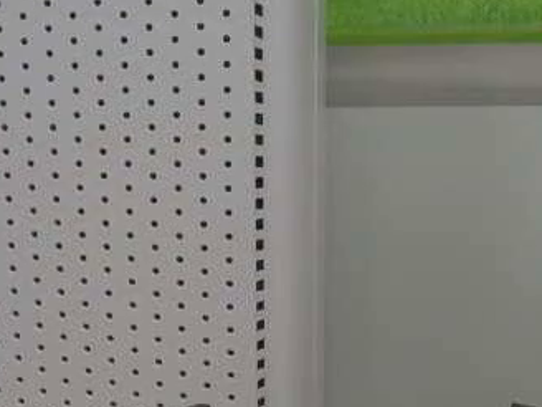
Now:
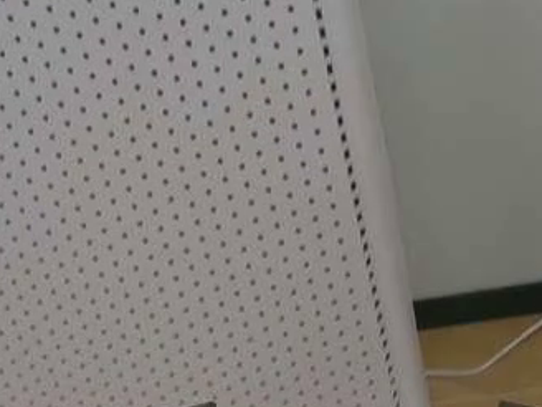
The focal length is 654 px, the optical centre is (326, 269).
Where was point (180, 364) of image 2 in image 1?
out of view
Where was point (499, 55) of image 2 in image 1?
[466, 273]
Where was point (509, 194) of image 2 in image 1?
out of view
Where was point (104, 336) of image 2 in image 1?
out of view
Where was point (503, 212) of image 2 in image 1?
out of view
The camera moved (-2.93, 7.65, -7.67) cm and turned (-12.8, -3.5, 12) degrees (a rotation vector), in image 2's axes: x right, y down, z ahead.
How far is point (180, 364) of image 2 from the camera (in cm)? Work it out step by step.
In image 1: out of view, so can't triangulate
Depth by eye ≈ 63.4 cm
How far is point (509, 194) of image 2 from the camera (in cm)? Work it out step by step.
In image 1: out of view, so can't triangulate
Depth by eye ≈ 107.6 cm
